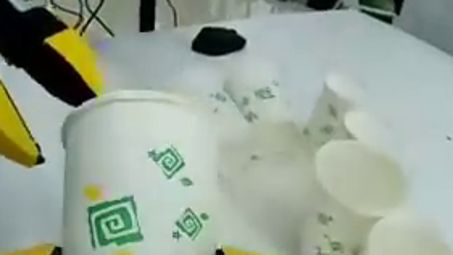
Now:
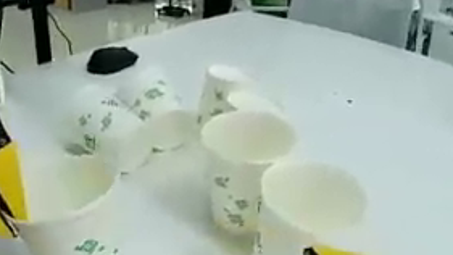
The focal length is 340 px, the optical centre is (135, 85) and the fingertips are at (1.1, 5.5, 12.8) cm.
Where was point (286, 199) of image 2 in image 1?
out of view
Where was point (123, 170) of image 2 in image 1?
[218, 173]
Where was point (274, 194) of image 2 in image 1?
out of view
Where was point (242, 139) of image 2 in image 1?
[359, 184]
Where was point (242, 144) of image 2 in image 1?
[358, 189]
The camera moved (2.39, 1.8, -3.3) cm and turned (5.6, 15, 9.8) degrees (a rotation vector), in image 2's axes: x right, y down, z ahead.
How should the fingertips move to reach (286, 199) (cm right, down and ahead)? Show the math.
Match in image 1: out of view, so can't triangulate
Depth ≈ 18.2 cm
Right of the camera ≈ 9.0 cm
Down from the camera ≈ 6.9 cm
From the fingertips = (right, down, depth) − fingertips = (9.0, 6.9, 18.2) − (1.1, 5.5, 12.8) = (7.9, 1.4, 5.4) cm
Would the fingertips close on that exact spot? no
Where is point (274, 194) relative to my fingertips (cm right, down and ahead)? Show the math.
Match in image 1: out of view, so can't triangulate
Depth ≈ 18.5 cm
Right of the camera ≈ 8.3 cm
Down from the camera ≈ 6.6 cm
From the fingertips = (right, down, depth) − fingertips = (8.3, 6.6, 18.5) − (1.1, 5.5, 12.8) = (7.2, 1.1, 5.7) cm
Would the fingertips close on that exact spot? no
